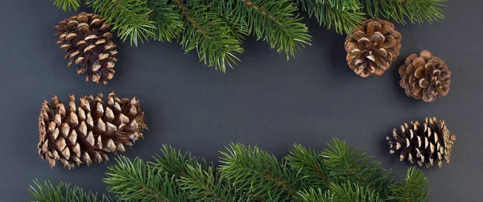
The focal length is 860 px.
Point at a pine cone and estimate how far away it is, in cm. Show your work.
Position in the image: (88, 129)
Edges: (39, 139), (143, 117)
Size in the image = √((143 - 39)² + (139 - 117)²) = 106 px
True size ≈ 10.0 cm
Depth = focal length × true size / size in the image = 860 × 10.0 / 106 = 81.1 cm
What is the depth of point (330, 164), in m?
0.81
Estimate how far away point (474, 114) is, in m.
0.88
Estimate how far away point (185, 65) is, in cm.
86.5
